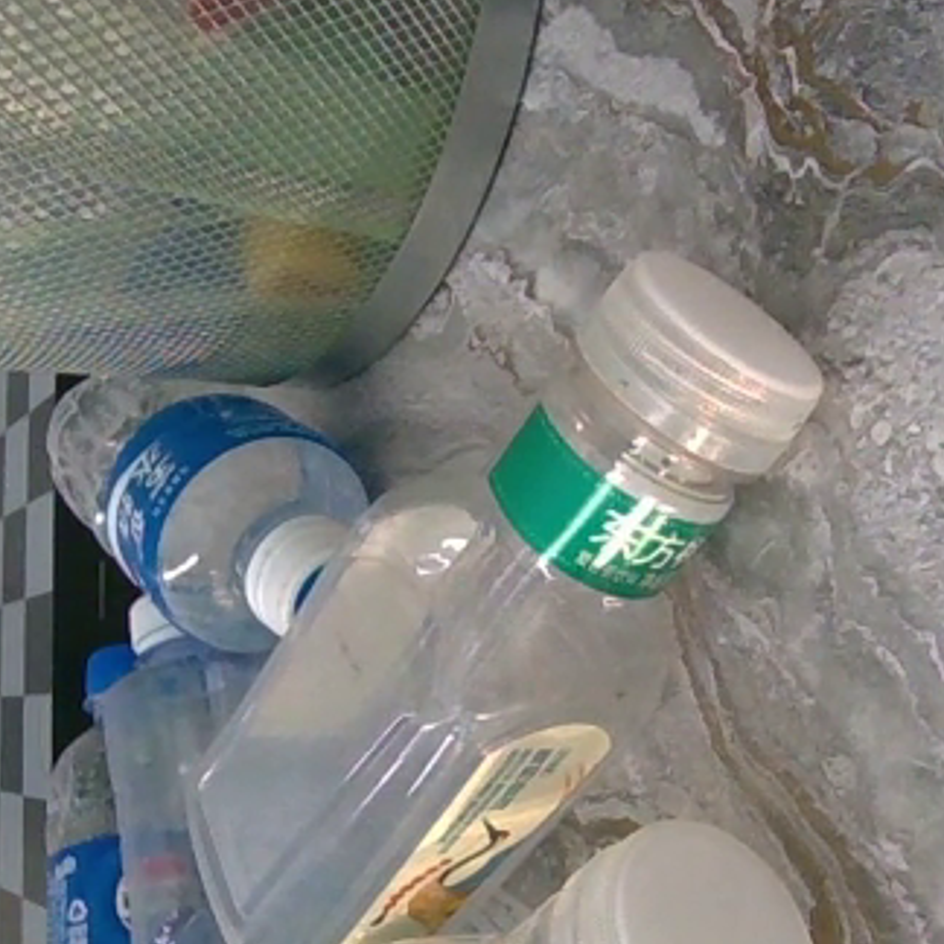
To push the blue label at (88, 916) toward the white-capped bottle at (476, 648), which side of the blue label at (88, 916) does my hand go on, left or right, from the camera's view?
Left.

To centre the blue label at (88, 916) in the shot, which way should the camera pan, right or left?
Left.

Pulled directly away from the camera, would the white-capped bottle at (476, 648) lead the way ahead of the blue label at (88, 916)?
No.

Would it be incorrect to say the white-capped bottle at (476, 648) sits farther from the lens than the blue label at (88, 916)?
Yes.

